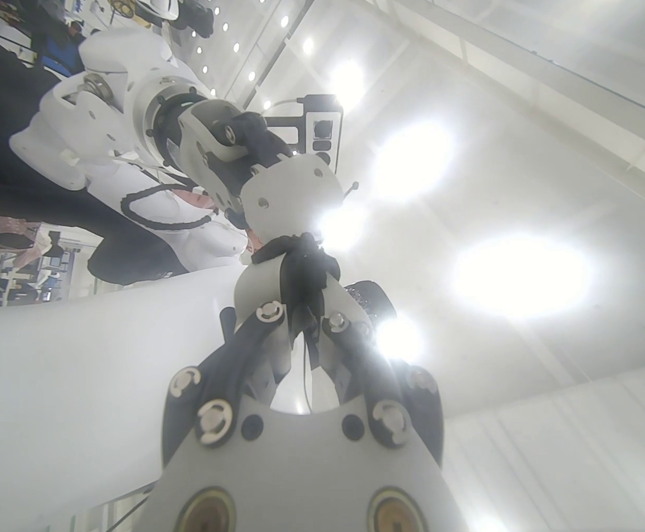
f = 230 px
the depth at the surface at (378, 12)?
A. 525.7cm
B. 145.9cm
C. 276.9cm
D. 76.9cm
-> A
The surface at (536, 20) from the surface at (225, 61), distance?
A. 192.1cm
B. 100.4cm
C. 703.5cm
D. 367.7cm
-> C
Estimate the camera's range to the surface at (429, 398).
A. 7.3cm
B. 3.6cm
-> A
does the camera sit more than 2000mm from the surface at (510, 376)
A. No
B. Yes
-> B
